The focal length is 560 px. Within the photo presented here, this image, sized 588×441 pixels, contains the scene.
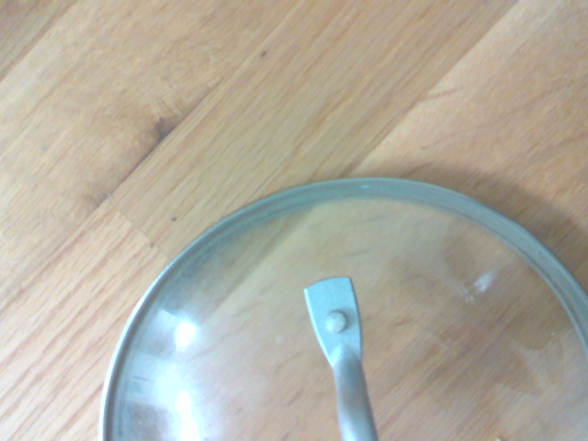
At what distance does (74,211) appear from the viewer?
0.600 ft

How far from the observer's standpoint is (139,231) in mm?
182

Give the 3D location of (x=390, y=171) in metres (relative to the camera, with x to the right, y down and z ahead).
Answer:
(0.031, -0.014, 0.181)

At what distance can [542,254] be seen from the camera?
17.7 cm

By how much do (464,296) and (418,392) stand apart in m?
0.035

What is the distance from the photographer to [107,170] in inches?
7.19

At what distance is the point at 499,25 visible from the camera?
0.180m

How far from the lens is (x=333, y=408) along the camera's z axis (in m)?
0.181

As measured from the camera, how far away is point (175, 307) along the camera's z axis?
181mm

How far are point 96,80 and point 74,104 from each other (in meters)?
0.010

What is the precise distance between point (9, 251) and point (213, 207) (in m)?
0.068

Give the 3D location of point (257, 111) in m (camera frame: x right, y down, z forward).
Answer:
(-0.012, -0.034, 0.181)

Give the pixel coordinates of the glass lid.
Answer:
(275,303)

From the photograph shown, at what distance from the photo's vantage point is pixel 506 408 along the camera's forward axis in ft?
0.591

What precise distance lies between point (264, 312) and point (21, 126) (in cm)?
10.0

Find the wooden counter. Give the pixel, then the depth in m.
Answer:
(183, 109), 0.182 m
